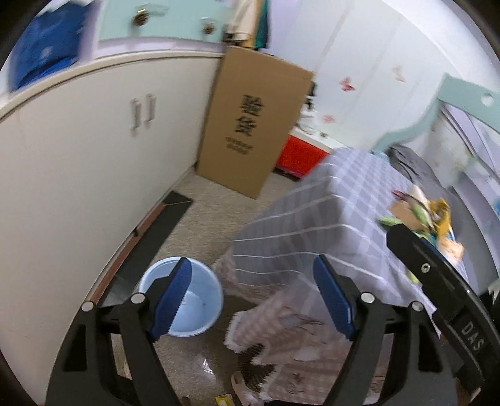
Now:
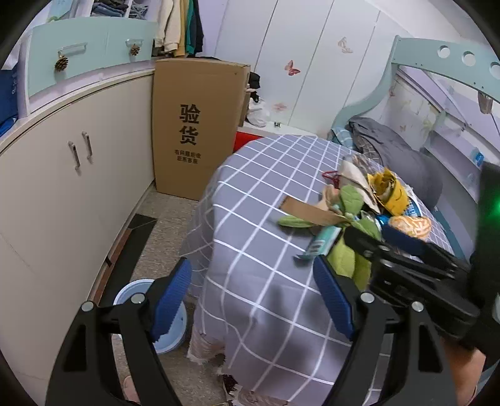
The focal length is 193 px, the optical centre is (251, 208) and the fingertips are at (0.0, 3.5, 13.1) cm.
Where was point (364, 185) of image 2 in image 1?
[427, 207]
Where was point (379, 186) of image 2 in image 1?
[433, 211]
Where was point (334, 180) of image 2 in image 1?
[402, 199]
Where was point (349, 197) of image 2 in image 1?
[420, 213]
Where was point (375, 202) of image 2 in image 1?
[431, 222]
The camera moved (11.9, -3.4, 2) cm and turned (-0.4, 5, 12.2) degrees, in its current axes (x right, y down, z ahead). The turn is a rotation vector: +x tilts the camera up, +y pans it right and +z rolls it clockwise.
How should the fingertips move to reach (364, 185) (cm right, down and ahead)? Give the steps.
Same point in image 1: (427, 207)
Lens distortion: too large to triangulate
Depth ≈ 23.5 cm
Right of the camera ≈ 15.8 cm
Down from the camera ≈ -3.2 cm
Offset = (right, down, depth) − fingertips = (15.8, -3.2, 23.5) − (0.0, 3.5, 13.1) = (15.8, -6.7, 10.4) cm
Between the fingers? no
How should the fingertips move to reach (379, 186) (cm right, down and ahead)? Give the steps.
Same point in image 1: (433, 211)
Lens distortion: too large to triangulate
Depth ≈ 24.7 cm
Right of the camera ≈ 19.6 cm
Down from the camera ≈ -3.4 cm
Offset = (right, down, depth) − fingertips = (19.6, -3.4, 24.7) − (0.0, 3.5, 13.1) = (19.6, -6.9, 11.6) cm
Between the fingers? no
